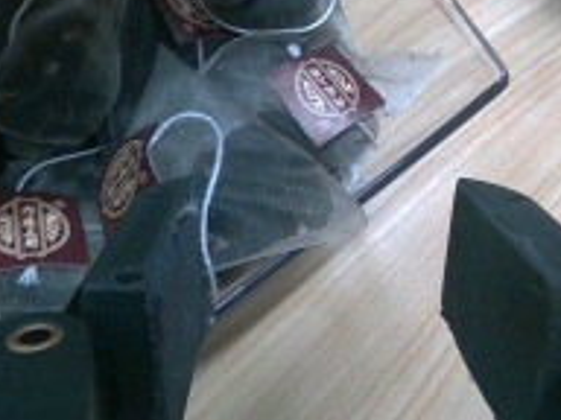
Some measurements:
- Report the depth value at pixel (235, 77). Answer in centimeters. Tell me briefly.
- It's about 13.3 cm away.
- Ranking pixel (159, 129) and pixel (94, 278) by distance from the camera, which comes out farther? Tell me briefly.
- Pixel (159, 129) is the farther one.
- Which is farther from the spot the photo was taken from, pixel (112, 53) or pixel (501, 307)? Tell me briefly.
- Looks like pixel (112, 53).
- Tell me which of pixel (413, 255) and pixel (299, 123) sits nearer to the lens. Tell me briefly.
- Looks like pixel (299, 123).
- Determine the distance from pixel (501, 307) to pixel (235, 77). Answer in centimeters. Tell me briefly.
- My estimate is 7.3 cm.
